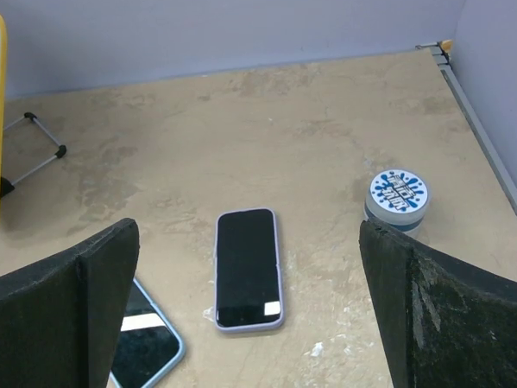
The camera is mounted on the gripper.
1. Distance, the phone at (249,299) to the pale lilac case at (265,327)?
about 0.033 m
2. What's the minimum gripper opening that fits around the phone at (249,299)?
about 0.073 m
3. Find the depth of the pale lilac case at (265,327).
about 0.387 m
4. camera to the phone at (249,299) distance pls
about 0.404 m
